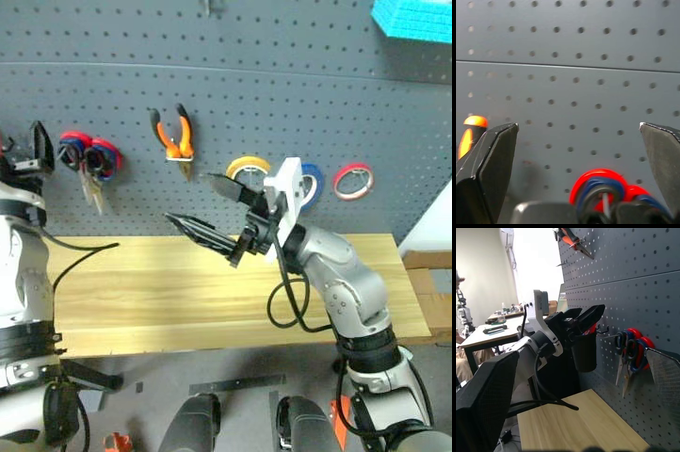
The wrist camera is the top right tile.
From where the picture was taken, the orange-tipped handle seen at <473, 135> is about 183 mm away.
distance from point <524, 138> to the orange-tipped handle seen at <473, 135> is roughly 52 mm
The camera is separated from point <524, 138> by 205 mm.
Of point <602, 97> and point <511, 127>, the more remote from the camera is point <602, 97>.
From the lens, point <473, 95> is about 211 mm away.
Measured in 3D, the distance from point <473, 95> to point <529, 104> is 70 mm.
The camera is separated from point <654, 88> by 173 mm.
